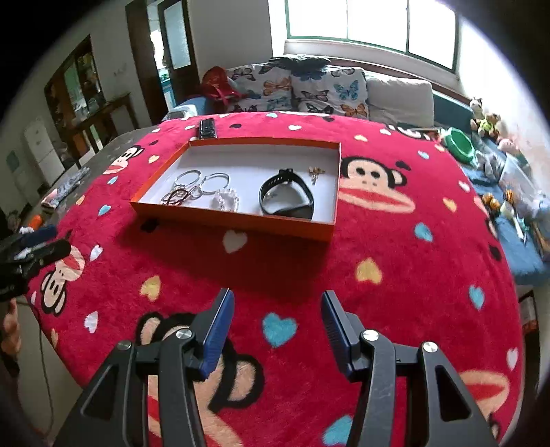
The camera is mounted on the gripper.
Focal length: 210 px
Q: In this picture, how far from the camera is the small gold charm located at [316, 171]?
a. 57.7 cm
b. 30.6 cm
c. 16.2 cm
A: b
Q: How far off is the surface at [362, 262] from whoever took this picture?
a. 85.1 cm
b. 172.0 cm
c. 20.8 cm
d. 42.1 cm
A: c
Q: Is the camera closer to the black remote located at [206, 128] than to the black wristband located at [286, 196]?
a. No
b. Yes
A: a
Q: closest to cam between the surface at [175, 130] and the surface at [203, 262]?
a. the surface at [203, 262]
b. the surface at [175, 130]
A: a
